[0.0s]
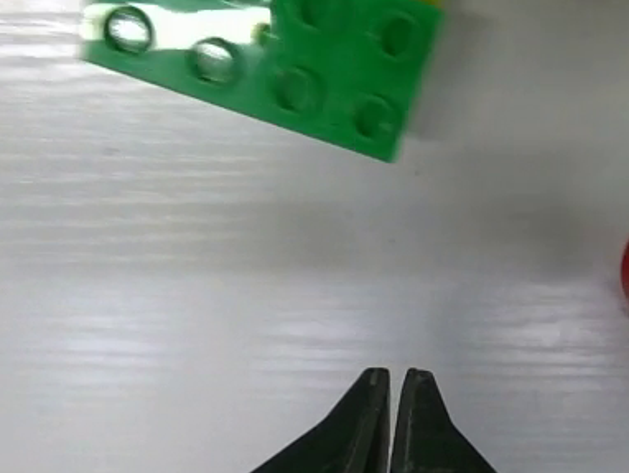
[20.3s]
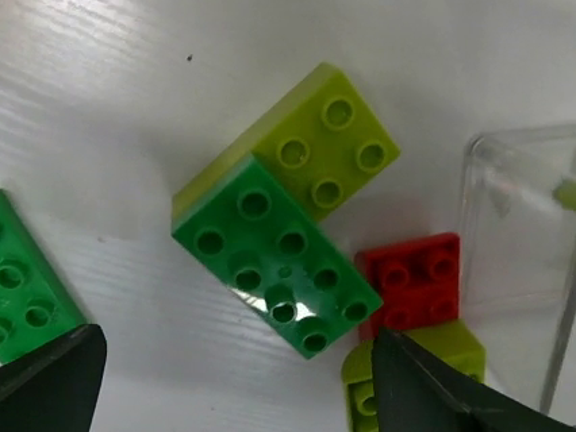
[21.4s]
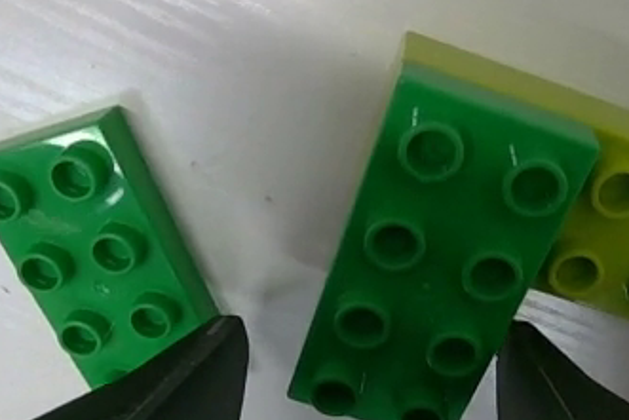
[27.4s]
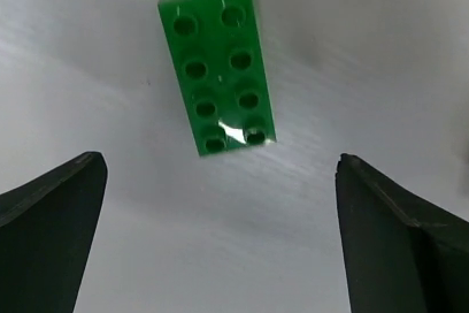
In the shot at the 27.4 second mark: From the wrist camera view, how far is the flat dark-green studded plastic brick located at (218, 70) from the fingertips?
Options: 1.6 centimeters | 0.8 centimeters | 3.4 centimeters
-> 3.4 centimeters
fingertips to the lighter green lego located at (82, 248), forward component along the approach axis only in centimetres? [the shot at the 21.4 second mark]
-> 1.0 centimeters
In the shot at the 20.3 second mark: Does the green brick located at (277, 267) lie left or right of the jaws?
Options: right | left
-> right
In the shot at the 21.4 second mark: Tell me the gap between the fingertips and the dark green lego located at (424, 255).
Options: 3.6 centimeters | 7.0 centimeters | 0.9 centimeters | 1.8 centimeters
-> 3.6 centimeters
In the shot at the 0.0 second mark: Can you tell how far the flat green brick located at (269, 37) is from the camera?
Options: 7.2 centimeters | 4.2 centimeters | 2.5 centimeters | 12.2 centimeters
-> 12.2 centimeters
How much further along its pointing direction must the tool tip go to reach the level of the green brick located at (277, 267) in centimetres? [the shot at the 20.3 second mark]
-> 1.9 centimeters
